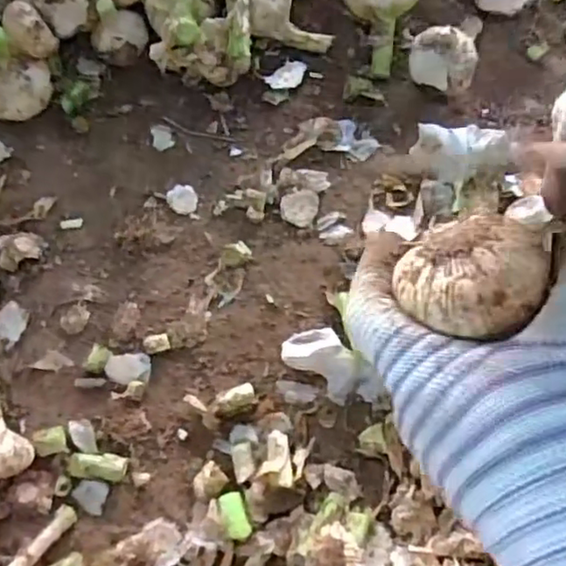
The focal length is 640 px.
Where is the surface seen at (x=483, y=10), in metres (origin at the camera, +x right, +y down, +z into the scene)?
(0.186, -0.253, 0.575)

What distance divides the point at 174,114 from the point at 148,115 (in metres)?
0.02

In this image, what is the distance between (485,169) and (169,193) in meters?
0.26

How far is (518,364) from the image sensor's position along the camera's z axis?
0.654ft

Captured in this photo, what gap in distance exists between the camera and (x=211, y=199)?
0.54 meters

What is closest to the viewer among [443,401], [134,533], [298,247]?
[443,401]

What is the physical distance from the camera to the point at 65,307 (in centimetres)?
52.1

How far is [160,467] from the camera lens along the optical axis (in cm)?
48.9

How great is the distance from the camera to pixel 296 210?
1.726 feet

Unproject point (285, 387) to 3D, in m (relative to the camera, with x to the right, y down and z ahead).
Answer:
(0.002, 0.079, 0.499)

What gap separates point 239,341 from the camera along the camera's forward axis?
1.666 ft

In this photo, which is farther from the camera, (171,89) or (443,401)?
(171,89)

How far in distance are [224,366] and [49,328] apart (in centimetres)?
14.2

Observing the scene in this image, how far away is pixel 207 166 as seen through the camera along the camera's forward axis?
54.5 cm

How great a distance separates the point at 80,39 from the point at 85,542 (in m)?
0.41

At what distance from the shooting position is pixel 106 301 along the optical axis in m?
0.52

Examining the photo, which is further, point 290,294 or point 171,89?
point 171,89

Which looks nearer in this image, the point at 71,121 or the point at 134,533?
the point at 134,533

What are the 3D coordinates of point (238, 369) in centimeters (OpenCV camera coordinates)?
(-3.4, 6.6, 50.5)

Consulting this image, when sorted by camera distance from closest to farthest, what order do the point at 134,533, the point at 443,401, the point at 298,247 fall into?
the point at 443,401 → the point at 134,533 → the point at 298,247

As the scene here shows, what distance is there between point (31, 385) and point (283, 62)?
347 mm

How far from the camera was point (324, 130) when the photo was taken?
0.54 metres

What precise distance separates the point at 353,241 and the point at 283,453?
0.564 ft
